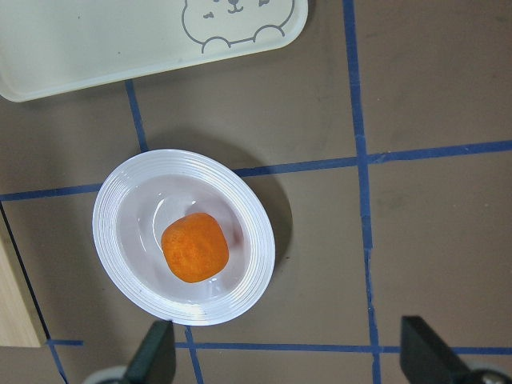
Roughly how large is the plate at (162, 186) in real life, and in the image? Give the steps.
Actual span ≈ 22.0 cm
Edge pixels: (115, 169), (251, 305)
Apparent span = √((251 − 115)² + (305 − 169)²) = 192 px
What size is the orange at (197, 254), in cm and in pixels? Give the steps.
Actual span ≈ 7.0 cm
Edge pixels: (182, 218), (208, 278)
Apparent span = √((208 − 182)² + (278 − 218)²) = 65 px
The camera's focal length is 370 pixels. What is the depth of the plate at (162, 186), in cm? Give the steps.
Distance = focal length × actual span ÷ apparent span = 370 × 22.0 ÷ 192 = 42.4 cm
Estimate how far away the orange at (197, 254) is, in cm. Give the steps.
Distance = focal length × actual span ÷ apparent span = 370 × 7.0 ÷ 65 = 39.8 cm
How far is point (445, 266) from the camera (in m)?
0.407
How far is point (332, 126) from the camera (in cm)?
38.6
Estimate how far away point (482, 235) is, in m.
0.389
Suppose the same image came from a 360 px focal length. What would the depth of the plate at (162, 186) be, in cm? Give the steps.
Distance = focal length × actual span ÷ apparent span = 360 × 22.0 ÷ 192 = 41.2 cm
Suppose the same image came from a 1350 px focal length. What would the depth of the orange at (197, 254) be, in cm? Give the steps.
Distance = focal length × actual span ÷ apparent span = 1350 × 7.0 ÷ 65 = 145.4 cm
